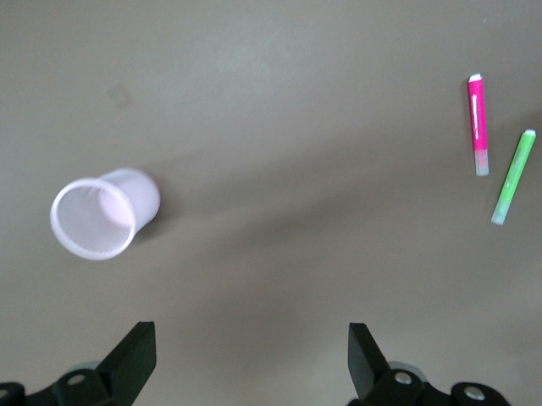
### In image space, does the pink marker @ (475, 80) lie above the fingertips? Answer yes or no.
yes

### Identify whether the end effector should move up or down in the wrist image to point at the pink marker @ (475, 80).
up

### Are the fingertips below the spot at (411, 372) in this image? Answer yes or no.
no

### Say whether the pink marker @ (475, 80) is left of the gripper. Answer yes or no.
no

